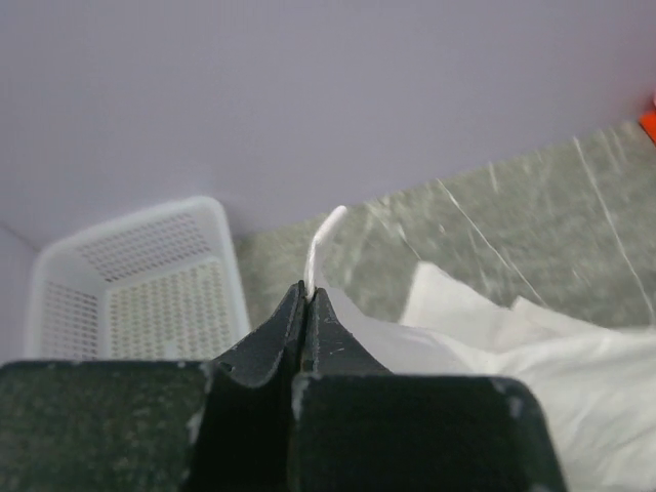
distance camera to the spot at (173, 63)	38 cm
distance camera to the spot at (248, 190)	56 cm
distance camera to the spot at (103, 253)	56 cm
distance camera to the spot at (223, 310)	58 cm
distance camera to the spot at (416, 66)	46 cm
